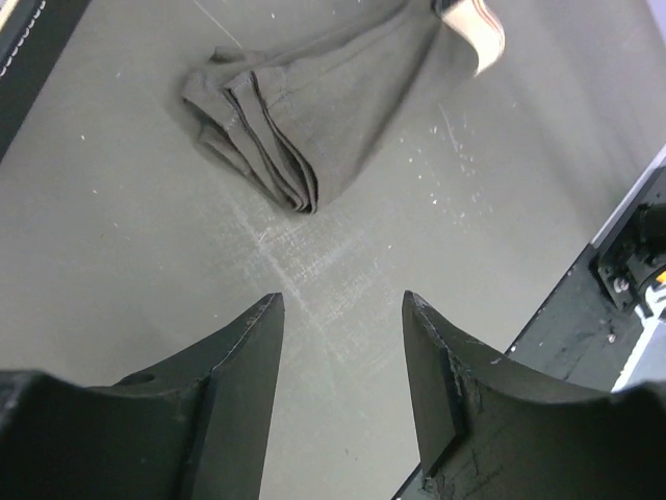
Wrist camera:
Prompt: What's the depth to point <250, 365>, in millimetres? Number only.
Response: 98

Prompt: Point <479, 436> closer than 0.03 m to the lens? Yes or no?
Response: No

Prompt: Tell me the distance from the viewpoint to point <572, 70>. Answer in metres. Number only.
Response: 0.411

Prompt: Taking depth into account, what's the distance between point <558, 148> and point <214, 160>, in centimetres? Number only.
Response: 32.3

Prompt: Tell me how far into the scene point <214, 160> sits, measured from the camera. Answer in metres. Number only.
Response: 0.233

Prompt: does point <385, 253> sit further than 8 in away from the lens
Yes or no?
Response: Yes

